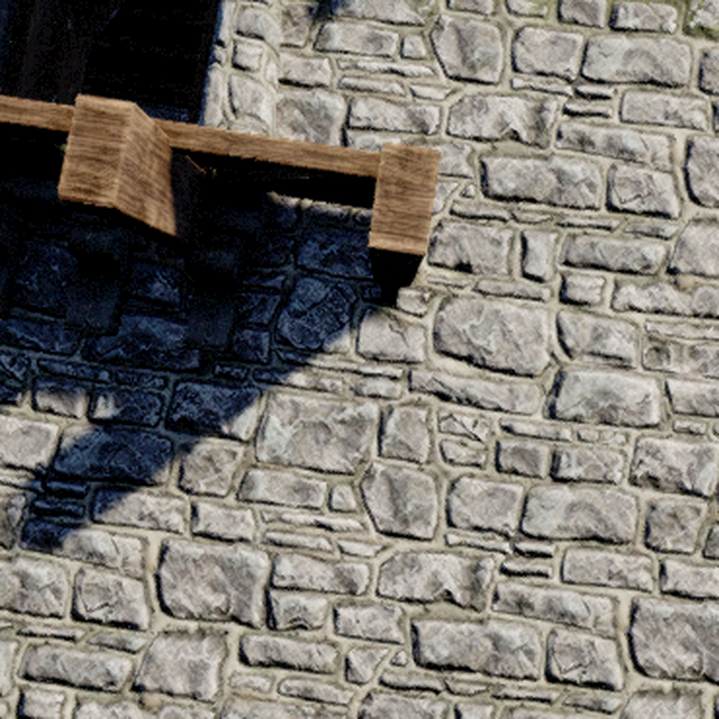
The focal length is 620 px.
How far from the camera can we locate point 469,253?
4728 mm

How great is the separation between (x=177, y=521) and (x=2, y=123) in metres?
2.96

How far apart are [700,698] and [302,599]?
303 centimetres

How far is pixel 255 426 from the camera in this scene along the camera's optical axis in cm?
483

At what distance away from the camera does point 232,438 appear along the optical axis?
15.9 ft

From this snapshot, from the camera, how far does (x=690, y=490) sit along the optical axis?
471 centimetres

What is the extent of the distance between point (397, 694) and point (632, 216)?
13.2ft

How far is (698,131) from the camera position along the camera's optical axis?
4625 millimetres

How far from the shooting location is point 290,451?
190 inches

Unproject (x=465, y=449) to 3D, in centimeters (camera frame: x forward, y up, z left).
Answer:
(477, -66, -81)

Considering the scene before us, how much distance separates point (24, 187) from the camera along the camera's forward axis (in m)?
4.39

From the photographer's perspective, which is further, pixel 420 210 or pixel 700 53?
pixel 700 53

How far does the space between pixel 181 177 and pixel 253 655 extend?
11.4 feet

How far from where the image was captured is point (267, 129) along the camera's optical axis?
4.63 meters

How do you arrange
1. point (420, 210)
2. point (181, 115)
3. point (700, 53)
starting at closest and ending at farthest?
point (420, 210)
point (700, 53)
point (181, 115)

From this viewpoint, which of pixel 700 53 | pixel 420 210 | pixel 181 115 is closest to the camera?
pixel 420 210

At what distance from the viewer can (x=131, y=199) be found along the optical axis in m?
3.18

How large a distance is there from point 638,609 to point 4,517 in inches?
188

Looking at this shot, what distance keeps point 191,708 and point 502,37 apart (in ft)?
18.4

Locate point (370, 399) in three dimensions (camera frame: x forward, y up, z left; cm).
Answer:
(479, -28, -9)

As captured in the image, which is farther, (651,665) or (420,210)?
(651,665)

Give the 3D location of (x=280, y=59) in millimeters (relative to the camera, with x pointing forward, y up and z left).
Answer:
(4748, 2396, 620)
